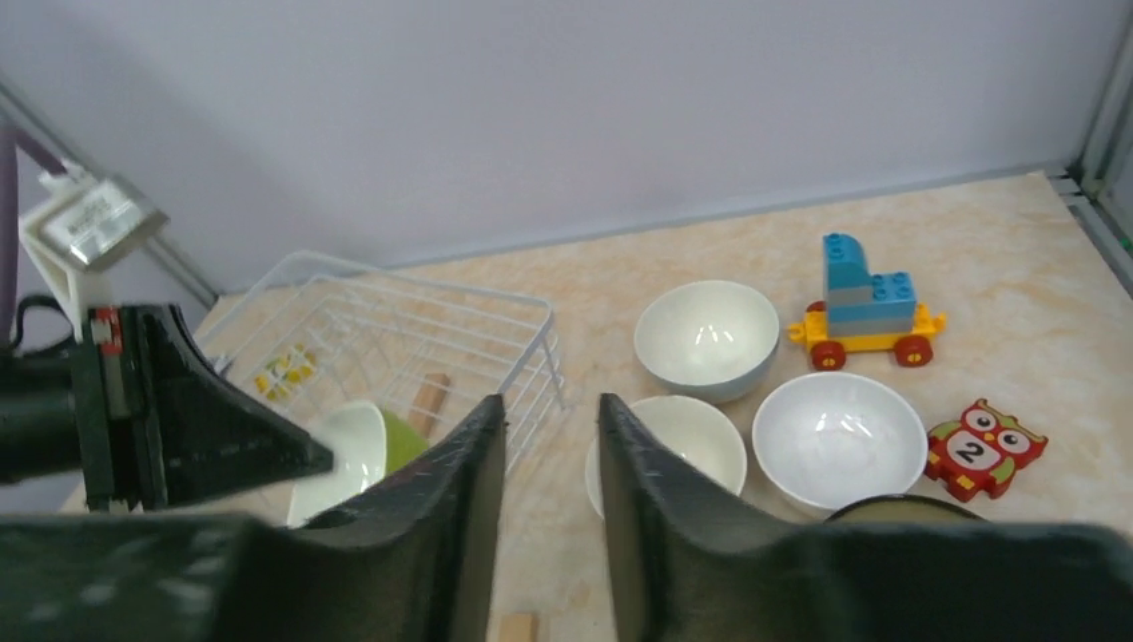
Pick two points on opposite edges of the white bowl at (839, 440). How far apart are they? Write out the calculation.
Physical span: about 11.1 cm
Opposite edges: (758, 462), (917, 414)
Apparent span = sqrt((917 - 758)^2 + (462 - 414)^2) = 166 px
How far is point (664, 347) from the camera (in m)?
0.522
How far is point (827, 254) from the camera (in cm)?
43.6
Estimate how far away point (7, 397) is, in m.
0.247
